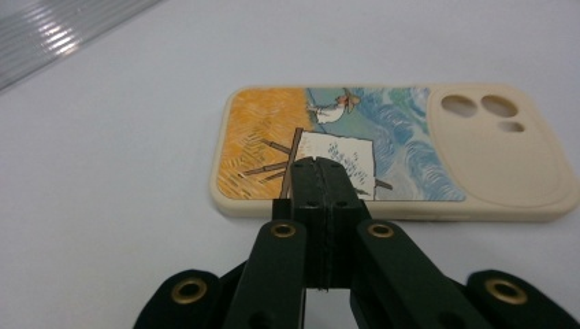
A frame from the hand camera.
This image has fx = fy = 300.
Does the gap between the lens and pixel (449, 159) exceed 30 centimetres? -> No.
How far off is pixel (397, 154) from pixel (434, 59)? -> Approx. 10 centimetres.
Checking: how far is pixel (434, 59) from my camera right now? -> Approx. 20 centimetres.
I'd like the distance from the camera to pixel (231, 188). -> Approx. 14 centimetres.
